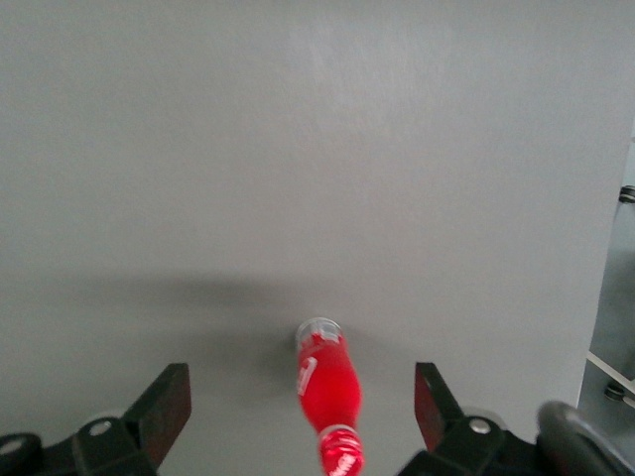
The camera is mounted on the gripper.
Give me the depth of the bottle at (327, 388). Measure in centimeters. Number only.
29.2

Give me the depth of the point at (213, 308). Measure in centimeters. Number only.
39.7

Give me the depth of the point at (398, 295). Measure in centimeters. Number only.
41.7

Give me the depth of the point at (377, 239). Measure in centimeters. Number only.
40.4

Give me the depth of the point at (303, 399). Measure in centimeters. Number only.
29.9

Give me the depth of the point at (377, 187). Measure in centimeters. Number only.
39.5

